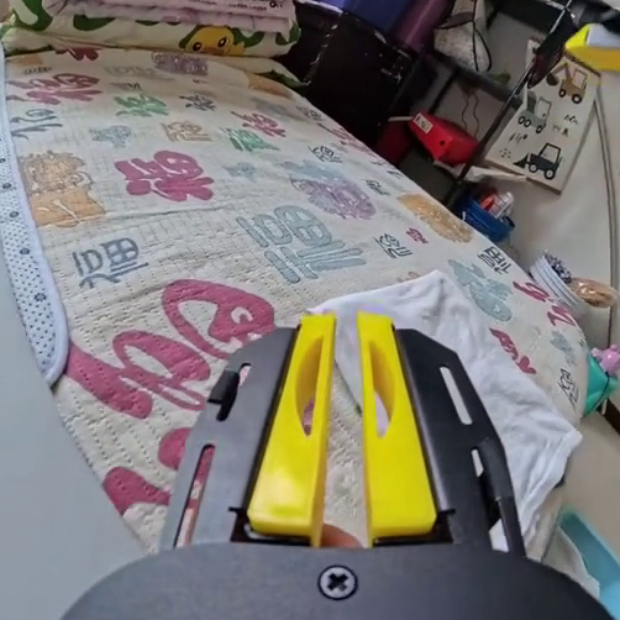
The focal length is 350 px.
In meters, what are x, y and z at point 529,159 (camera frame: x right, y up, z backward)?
(1.229, 0.863, -1.605)

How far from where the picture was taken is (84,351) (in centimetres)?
30.3

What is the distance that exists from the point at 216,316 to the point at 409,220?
0.603m

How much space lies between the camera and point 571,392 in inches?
23.63

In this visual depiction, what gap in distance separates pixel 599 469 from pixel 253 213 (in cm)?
214.4

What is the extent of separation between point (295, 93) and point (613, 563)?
6.725 ft

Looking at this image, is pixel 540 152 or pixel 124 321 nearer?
pixel 124 321

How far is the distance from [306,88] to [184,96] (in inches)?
34.59

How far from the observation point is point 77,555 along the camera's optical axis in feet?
0.582

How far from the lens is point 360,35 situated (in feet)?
4.546

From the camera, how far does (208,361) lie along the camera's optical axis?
359mm

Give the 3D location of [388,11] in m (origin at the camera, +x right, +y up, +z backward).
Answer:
(0.368, 1.565, -1.379)

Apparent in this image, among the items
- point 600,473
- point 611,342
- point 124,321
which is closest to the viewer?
point 124,321

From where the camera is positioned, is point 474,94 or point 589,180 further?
point 474,94

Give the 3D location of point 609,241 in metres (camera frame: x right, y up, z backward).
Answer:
(1.698, 0.398, -1.482)

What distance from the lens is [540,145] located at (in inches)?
60.95

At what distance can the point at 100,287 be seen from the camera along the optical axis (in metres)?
0.359

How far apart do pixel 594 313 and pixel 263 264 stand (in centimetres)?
204.4

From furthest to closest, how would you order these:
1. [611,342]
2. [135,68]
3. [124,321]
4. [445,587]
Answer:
1. [611,342]
2. [135,68]
3. [124,321]
4. [445,587]

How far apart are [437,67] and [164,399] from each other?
2.397 metres

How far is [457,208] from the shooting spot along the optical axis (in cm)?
175.3

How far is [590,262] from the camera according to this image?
5.209 feet

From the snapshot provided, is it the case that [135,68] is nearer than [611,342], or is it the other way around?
[135,68]
